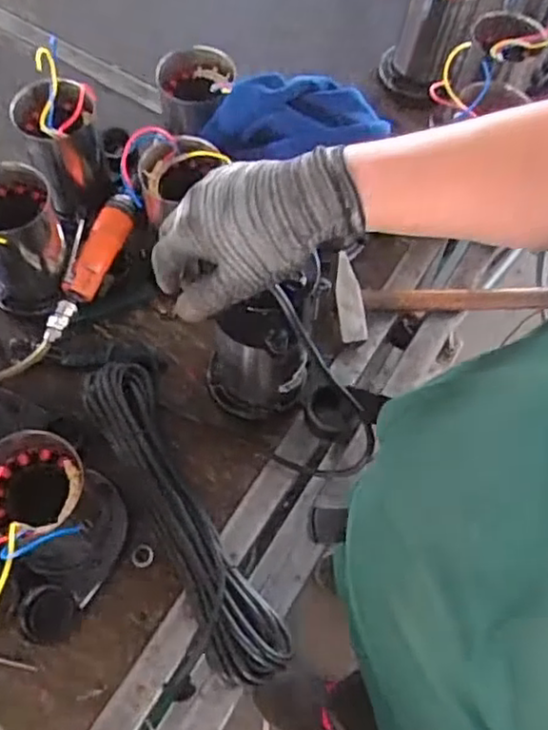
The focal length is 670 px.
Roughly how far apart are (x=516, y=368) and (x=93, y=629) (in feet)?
1.603

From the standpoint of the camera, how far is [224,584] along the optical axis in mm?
647

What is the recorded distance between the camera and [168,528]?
67.1 centimetres

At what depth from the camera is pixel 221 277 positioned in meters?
0.462

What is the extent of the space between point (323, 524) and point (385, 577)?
141 mm

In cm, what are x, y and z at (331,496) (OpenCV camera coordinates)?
(6.3, 14.4, 74.1)

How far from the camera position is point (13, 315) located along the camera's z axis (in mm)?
806

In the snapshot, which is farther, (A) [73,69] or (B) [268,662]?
(A) [73,69]

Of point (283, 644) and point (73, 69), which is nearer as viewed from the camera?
point (283, 644)

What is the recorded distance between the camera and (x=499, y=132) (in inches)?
17.61

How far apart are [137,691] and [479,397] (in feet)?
1.486

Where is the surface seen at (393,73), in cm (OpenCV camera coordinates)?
(17.9, -43.9, 100.3)

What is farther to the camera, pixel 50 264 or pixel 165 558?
pixel 50 264

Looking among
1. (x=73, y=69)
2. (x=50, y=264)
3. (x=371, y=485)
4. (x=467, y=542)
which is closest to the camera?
(x=467, y=542)

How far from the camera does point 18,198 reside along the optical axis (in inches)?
28.29

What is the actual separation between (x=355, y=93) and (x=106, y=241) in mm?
325

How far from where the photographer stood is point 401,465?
1.479ft

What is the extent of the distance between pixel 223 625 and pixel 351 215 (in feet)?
1.312

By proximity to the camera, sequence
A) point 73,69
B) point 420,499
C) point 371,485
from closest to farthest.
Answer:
1. point 420,499
2. point 371,485
3. point 73,69

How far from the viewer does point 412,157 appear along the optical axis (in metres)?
0.450

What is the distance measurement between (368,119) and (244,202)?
0.330 metres

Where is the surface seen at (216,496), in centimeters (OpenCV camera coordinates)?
(-6.4, 14.5, 74.1)

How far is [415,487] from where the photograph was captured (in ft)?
1.378
